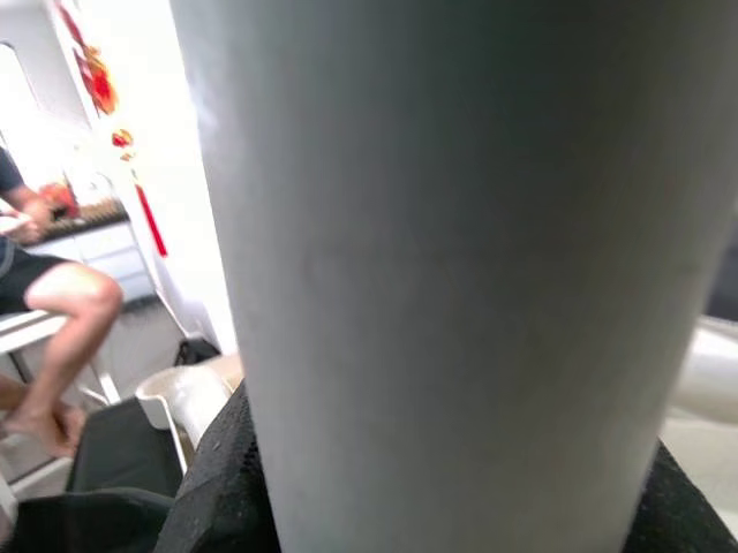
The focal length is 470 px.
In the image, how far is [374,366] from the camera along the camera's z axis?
2.03 inches

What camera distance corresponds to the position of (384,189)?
45mm

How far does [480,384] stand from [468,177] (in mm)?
22

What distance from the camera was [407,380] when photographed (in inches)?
2.02

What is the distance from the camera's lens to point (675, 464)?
6.8cm

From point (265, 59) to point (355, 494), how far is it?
52 millimetres

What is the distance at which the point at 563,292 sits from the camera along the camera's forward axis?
0.156 feet

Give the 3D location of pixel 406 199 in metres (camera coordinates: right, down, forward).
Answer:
(0.003, -0.007, 0.045)

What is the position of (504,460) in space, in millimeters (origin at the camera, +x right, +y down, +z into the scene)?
(16, 23, 55)

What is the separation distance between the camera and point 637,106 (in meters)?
0.043

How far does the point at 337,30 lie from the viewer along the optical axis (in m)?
0.041

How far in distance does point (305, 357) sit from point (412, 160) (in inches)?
1.02

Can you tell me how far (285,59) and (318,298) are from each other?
0.079 ft

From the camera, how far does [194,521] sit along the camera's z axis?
0.060 metres

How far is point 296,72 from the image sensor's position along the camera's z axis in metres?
0.044

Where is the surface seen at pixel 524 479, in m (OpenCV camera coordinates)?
(0.019, 0.026, 0.057)
